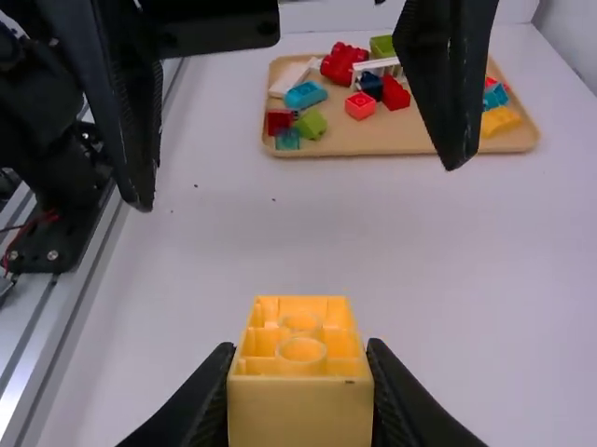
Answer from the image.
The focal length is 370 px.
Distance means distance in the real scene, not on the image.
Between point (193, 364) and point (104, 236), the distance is 18 cm.
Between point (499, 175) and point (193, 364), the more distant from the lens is point (499, 175).
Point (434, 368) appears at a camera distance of 31 cm.
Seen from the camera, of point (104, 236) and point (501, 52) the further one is point (501, 52).
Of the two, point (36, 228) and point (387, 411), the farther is point (36, 228).
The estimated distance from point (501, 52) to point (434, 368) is 60 cm.
